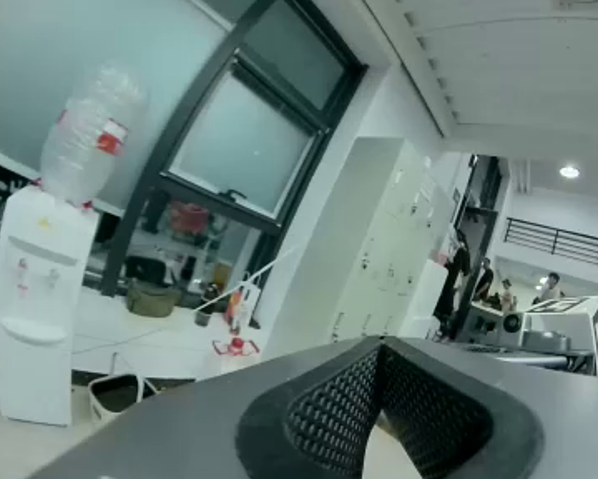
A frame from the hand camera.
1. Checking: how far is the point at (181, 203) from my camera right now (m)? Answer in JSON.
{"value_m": 1.67}
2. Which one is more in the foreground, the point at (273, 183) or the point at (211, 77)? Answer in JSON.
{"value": "point at (211, 77)"}
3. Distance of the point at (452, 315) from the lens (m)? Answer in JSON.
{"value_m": 2.49}
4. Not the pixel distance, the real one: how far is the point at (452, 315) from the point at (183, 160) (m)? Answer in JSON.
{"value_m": 2.95}
